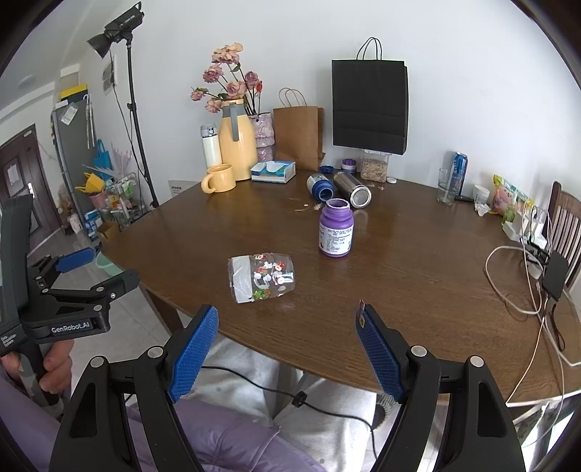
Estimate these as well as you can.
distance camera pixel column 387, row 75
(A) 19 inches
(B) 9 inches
A

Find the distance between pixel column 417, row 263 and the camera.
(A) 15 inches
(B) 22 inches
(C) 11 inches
A

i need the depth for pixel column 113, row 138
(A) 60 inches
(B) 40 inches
A

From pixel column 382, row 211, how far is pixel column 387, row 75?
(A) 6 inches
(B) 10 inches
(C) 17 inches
C

